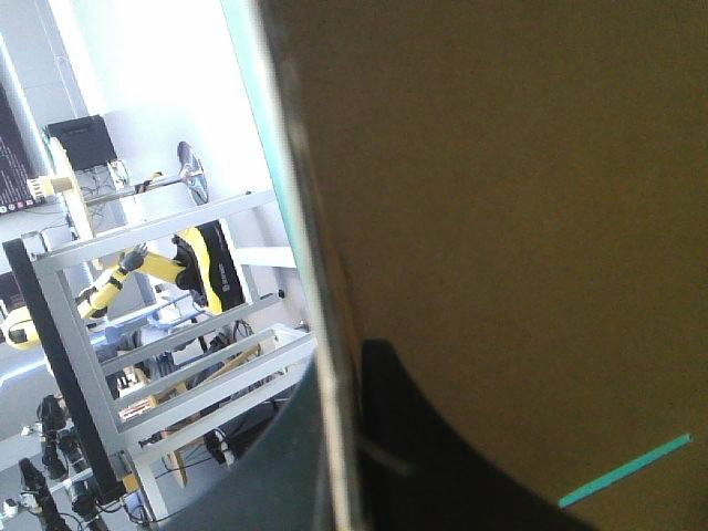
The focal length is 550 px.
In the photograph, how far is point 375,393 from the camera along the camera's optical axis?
3.68 inches

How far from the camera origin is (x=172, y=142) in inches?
132.52

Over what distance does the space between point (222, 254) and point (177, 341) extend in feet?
1.84

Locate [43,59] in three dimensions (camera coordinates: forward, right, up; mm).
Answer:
(4016, -2223, 1301)

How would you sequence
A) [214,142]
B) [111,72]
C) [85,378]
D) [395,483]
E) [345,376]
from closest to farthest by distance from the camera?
1. [395,483]
2. [345,376]
3. [85,378]
4. [214,142]
5. [111,72]

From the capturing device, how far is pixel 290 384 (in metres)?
2.09

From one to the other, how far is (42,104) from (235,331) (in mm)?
2377

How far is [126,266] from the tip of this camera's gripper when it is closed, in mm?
3252

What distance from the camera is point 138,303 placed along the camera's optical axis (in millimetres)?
3761

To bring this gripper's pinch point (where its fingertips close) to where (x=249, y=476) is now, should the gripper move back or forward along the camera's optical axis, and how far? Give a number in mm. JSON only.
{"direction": "back", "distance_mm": 50}

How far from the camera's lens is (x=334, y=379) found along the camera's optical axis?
0.320ft

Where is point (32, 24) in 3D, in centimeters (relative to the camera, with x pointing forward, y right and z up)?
(396.1, -227.3, 153.0)

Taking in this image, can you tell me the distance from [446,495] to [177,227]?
2.02 m

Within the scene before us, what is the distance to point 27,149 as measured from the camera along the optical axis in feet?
13.04

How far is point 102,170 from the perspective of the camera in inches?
161.75

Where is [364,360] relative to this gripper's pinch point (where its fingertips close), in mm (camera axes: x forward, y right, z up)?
(-14, 1, 8)

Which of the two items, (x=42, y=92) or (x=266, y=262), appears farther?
(x=42, y=92)

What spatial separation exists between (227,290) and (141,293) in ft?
3.74

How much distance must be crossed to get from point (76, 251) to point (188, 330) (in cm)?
101.3

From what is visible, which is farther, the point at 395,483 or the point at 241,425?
the point at 241,425

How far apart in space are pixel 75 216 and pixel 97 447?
2394mm

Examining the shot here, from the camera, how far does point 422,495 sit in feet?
0.21

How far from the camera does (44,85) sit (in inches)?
158.61

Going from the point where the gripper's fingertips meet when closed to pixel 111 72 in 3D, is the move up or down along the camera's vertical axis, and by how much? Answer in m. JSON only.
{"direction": "up", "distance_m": 1.196}

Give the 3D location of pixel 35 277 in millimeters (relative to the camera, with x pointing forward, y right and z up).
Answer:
(1477, -839, -104)

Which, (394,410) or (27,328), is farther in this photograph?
(27,328)

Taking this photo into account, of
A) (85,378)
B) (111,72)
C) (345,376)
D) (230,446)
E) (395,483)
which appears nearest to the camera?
(395,483)
